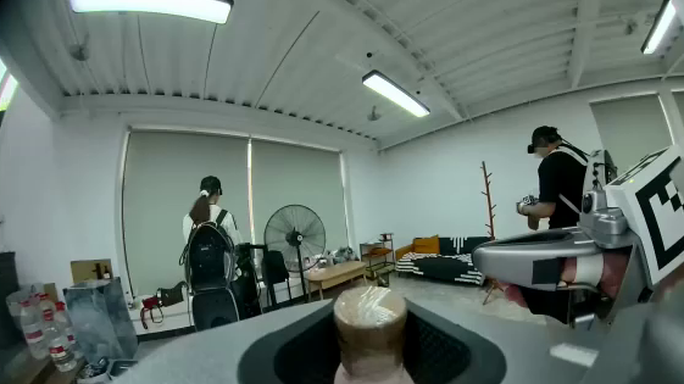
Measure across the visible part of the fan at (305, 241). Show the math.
True size ≈ 59.6 cm
Endpoints: (283, 258), (323, 228)
Apparent size = √((323 − 283)² + (258 − 228)²) = 50 px
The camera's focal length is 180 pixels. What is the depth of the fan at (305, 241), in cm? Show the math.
Depth = focal length × true size ÷ apparent size = 180 × 59.6 ÷ 50 = 214.6 cm
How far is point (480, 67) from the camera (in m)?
1.69
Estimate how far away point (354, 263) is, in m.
2.96
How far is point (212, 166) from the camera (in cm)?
204.5
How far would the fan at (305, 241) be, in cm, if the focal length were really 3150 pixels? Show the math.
Depth = focal length × true size ÷ apparent size = 3150 × 59.6 ÷ 50 = 3754.8 cm
